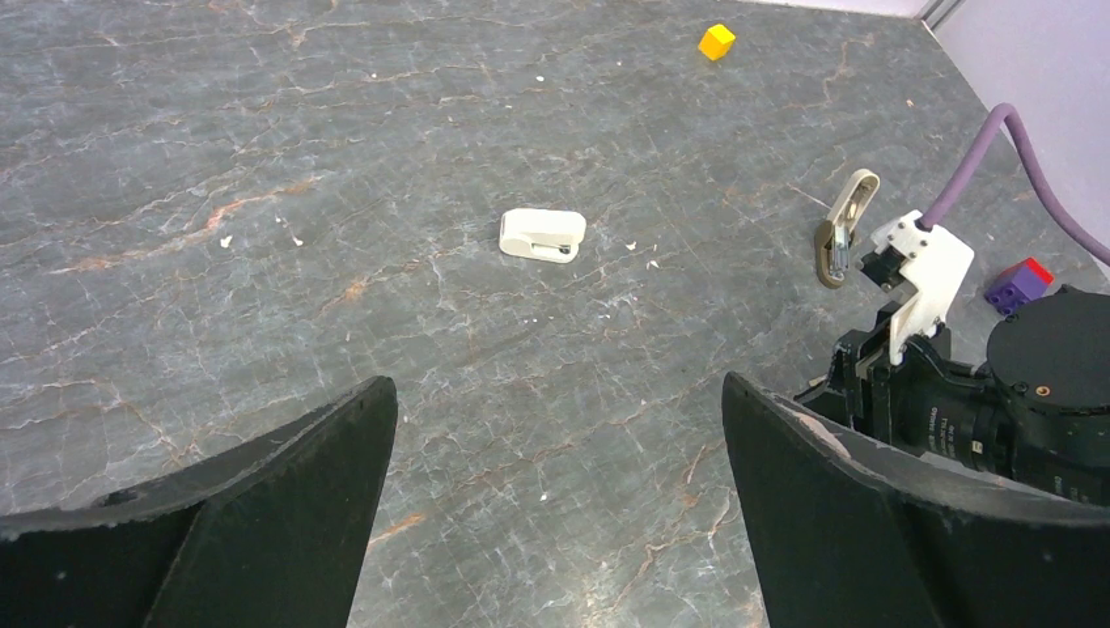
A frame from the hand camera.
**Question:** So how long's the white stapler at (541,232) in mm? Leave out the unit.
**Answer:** 66

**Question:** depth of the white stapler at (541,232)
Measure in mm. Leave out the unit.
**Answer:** 439

